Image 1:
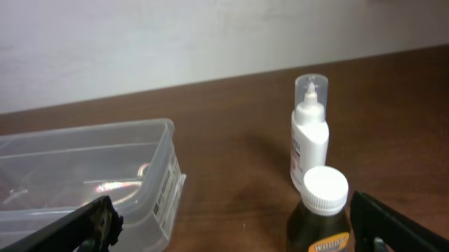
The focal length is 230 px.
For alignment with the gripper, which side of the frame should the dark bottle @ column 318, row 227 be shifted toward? left
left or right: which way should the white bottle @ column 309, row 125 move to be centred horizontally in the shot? left
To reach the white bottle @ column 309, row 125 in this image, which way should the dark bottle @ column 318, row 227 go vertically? up
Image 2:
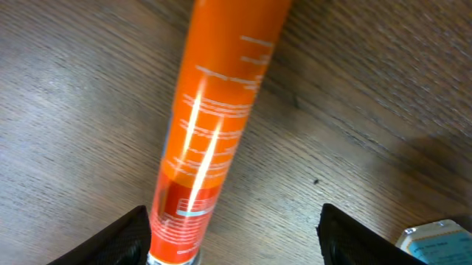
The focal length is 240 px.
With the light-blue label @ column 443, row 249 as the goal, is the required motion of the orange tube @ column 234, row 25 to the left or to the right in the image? right
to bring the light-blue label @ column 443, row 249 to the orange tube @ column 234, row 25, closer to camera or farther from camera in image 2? closer
